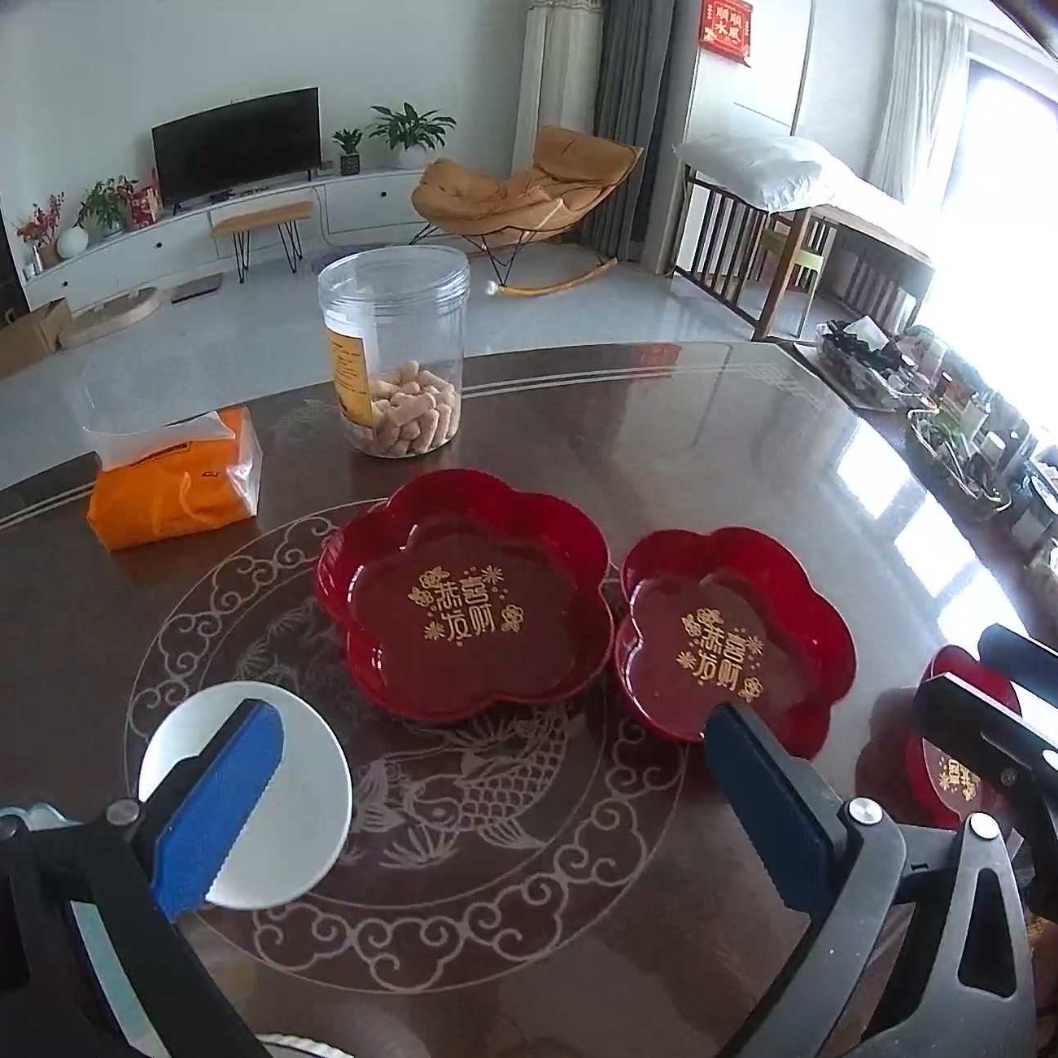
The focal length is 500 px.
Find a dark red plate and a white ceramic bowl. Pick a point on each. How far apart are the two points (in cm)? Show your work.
Dark red plate: pixel (463, 592), depth ≈ 32.2 cm
White ceramic bowl: pixel (295, 832), depth ≈ 18.8 cm
Offset in the image plane ≈ 12.2 cm
Depth offset = 32.2 − 18.8 = 13.4 cm
Distance = √(offset in the image plane² + depth offset²) = √(12.2² + 13.4²) = 18.1 cm
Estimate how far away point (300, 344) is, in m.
1.51
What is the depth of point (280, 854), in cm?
18.0
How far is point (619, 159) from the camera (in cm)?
150.1
